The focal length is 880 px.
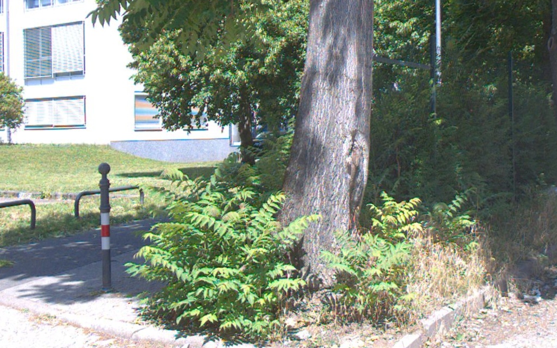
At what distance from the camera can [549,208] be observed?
9.88 meters

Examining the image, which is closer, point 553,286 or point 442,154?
point 553,286

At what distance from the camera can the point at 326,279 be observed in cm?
599

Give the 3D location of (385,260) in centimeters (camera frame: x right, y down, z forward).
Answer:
(72, 55, 596)

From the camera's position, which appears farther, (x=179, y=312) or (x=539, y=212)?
(x=539, y=212)

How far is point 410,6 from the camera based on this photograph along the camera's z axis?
20591 millimetres

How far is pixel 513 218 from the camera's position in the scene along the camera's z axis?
9231 millimetres

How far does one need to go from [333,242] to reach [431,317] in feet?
2.60

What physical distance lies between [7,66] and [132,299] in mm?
36885

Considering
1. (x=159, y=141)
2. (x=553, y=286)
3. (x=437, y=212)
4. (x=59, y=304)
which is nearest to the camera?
(x=59, y=304)

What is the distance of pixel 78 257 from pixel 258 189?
148 inches

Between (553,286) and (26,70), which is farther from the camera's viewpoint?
(26,70)

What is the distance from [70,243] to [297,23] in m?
12.2

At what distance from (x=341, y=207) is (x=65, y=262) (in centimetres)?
411

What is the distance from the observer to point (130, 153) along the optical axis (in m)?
37.9

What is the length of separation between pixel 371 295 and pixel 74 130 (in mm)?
34387

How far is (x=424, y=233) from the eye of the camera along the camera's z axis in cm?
689

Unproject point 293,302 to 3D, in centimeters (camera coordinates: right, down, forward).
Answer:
(10, 84, 611)

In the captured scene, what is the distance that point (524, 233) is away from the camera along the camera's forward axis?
9.20 m

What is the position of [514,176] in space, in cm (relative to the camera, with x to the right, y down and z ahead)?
(310, 2, 1159)

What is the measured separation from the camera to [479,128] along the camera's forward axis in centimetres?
984

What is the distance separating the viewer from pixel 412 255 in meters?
6.49

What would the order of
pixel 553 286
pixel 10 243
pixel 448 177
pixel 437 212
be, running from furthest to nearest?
pixel 10 243
pixel 448 177
pixel 437 212
pixel 553 286
